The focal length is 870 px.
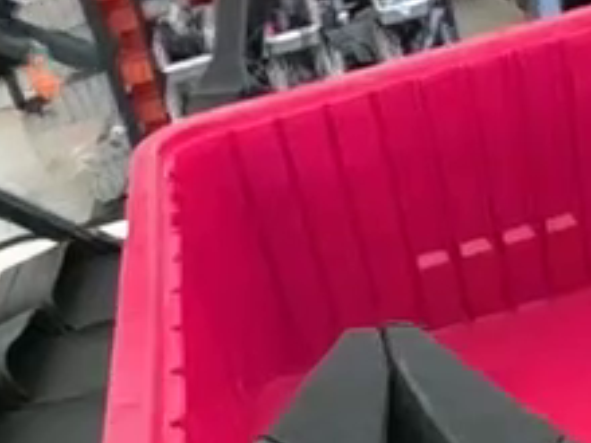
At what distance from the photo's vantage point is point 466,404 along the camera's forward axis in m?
0.081

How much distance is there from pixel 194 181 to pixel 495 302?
8.04 inches

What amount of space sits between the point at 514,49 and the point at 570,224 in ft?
0.374

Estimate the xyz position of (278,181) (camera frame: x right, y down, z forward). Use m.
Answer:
(-0.010, -0.023, 0.497)

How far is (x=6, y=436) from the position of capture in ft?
1.972

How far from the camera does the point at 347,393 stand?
8.4cm

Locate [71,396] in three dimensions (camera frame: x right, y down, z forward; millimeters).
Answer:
(-164, 127, 634)

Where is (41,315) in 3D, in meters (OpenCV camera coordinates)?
(-0.208, 0.077, 0.712)

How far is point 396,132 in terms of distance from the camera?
49.7 cm

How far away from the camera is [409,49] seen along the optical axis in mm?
2368

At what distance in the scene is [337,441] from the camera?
0.073 metres

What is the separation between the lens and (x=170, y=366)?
294mm

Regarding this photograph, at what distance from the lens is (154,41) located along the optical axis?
2.507 metres

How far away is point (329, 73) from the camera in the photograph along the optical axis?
7.805 ft

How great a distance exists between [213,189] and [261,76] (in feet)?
1.036
